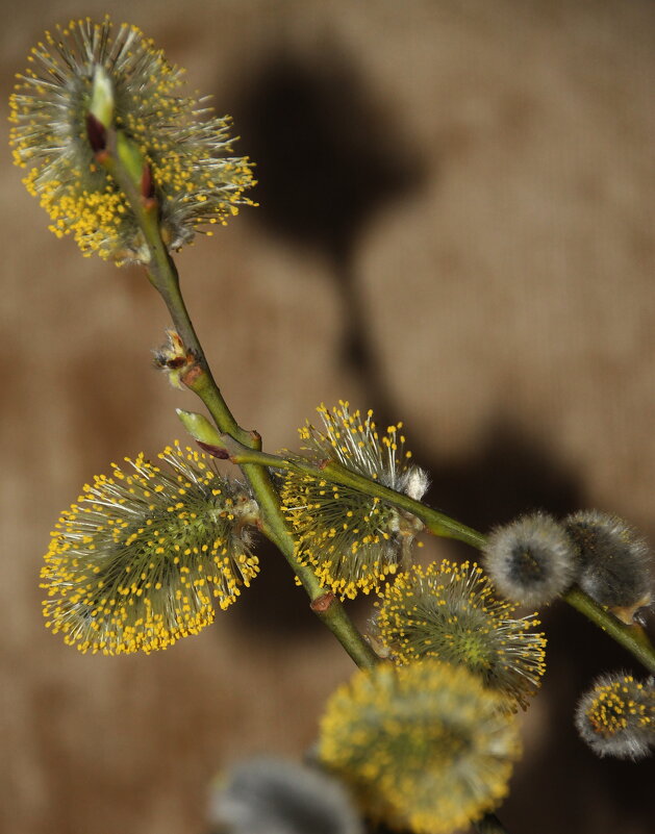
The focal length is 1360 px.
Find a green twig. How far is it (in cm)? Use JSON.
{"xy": [226, 420], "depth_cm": 17.8}
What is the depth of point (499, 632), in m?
0.19
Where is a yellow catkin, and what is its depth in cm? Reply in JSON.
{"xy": [140, 118], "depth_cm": 17.4}
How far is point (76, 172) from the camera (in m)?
0.17
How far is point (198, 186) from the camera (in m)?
0.18
